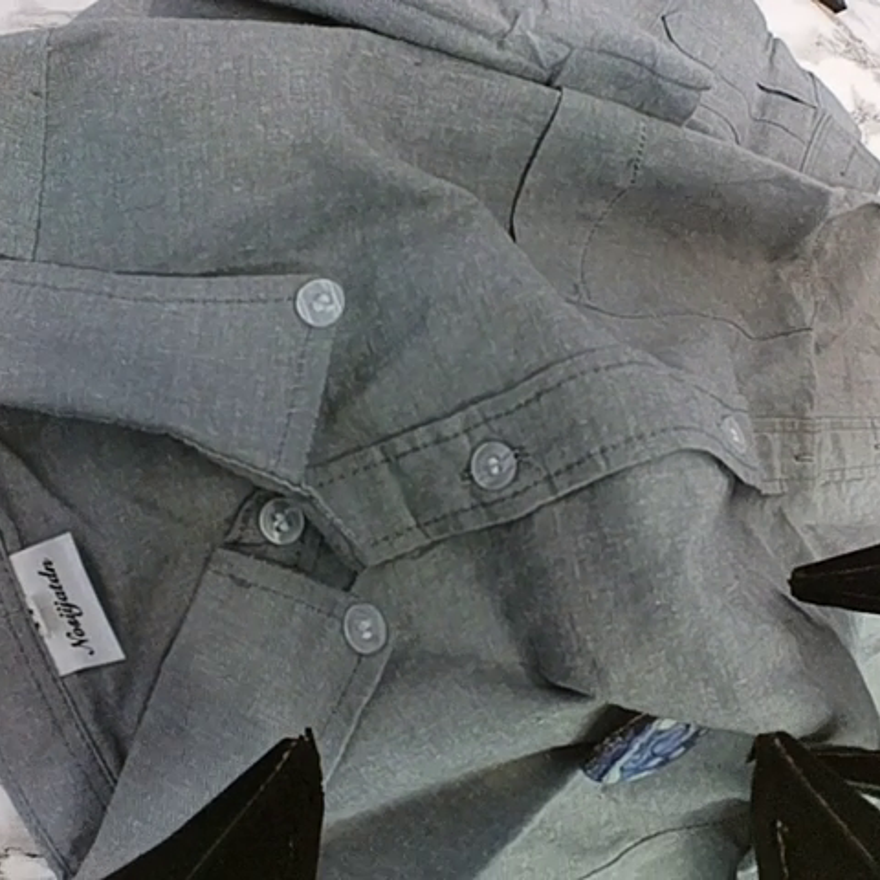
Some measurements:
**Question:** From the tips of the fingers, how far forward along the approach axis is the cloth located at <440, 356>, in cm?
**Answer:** 8.6 cm

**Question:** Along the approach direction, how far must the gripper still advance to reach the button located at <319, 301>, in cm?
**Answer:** 7.7 cm

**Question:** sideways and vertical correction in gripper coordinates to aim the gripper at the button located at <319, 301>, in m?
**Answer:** 0.050 m to the left and 0.062 m up

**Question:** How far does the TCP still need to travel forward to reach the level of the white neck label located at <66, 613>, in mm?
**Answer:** 27 mm

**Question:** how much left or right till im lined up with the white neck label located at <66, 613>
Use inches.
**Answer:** 4.4 in to the left

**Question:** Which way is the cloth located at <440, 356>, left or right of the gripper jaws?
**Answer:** left

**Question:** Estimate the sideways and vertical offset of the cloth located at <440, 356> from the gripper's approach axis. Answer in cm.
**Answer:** 2.3 cm to the left and 4.5 cm up

